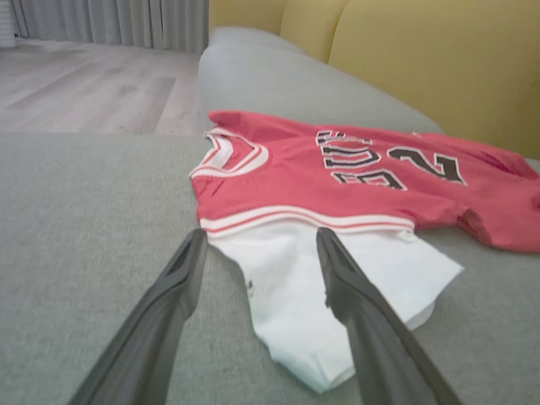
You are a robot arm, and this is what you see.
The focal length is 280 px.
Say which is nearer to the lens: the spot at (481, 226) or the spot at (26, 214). The spot at (26, 214).
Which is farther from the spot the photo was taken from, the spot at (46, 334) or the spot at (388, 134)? The spot at (388, 134).
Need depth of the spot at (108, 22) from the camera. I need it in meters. 2.856 m.
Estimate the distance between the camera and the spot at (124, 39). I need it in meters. 2.973 m.
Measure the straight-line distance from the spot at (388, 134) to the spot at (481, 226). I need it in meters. 0.183 m.
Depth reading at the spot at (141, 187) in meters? 0.231 m.
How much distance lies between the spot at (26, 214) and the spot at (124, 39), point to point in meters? 3.606 m.
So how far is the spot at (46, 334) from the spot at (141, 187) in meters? 0.133 m.
